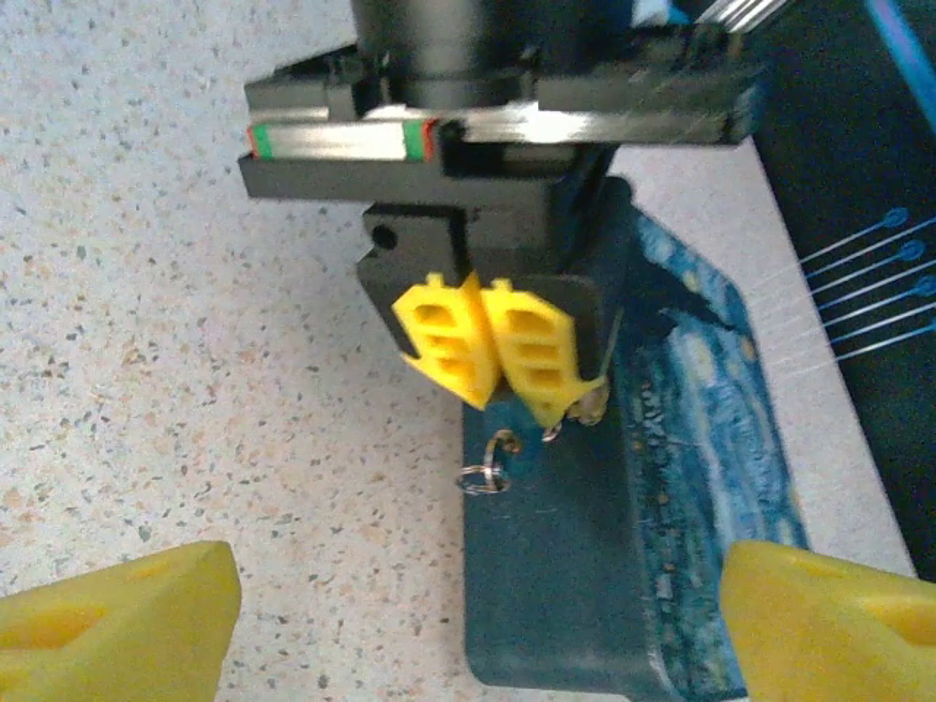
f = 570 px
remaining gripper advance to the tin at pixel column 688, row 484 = 7.8 cm.
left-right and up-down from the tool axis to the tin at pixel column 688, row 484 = Right 6.8 cm; down 4.5 cm.
